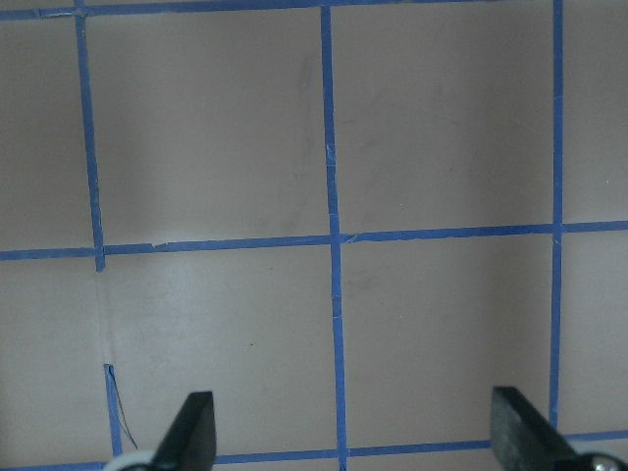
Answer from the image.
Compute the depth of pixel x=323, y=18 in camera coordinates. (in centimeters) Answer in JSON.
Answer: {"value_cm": 45.3}
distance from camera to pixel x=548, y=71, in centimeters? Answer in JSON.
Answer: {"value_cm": 46.6}
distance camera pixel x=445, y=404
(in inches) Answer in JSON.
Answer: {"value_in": 19.8}
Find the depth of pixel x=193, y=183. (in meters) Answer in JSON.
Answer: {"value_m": 0.468}
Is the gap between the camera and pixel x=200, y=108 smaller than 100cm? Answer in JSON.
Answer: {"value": true}
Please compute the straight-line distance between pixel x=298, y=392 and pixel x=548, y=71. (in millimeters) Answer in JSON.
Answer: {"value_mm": 427}
